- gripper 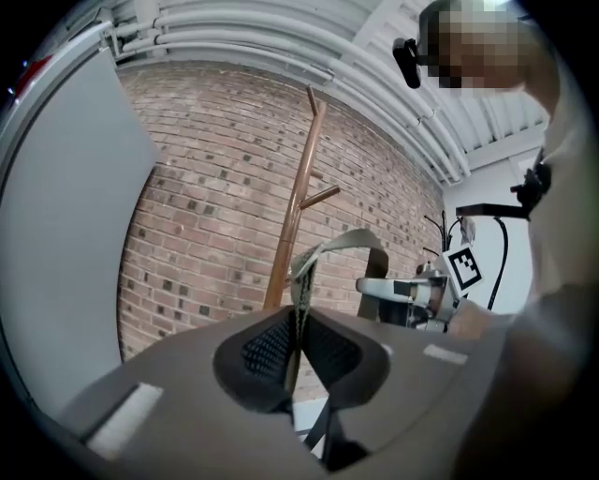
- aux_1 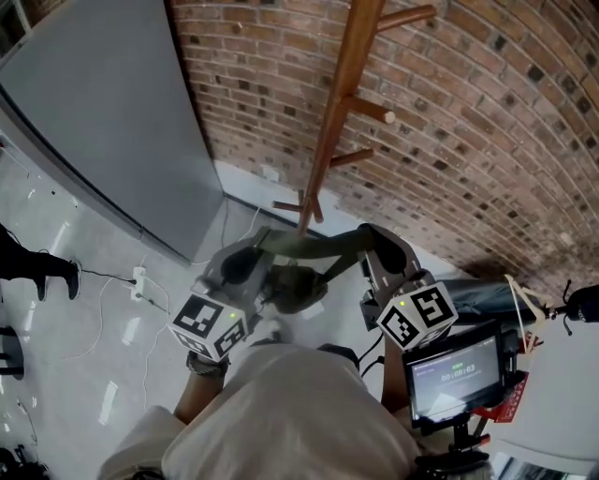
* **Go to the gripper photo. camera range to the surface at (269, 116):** 66 centimeters.
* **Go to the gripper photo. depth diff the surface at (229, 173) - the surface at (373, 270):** 36 centimeters.
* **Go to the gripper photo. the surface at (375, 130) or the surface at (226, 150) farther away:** The surface at (375, 130).
